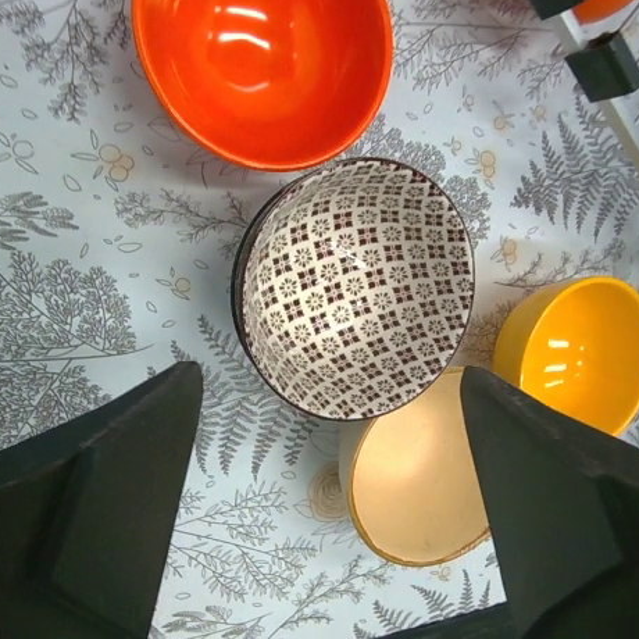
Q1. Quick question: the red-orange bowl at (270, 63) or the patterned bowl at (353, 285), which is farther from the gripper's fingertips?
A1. the red-orange bowl

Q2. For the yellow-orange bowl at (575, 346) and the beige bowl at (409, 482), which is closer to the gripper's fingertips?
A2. the beige bowl

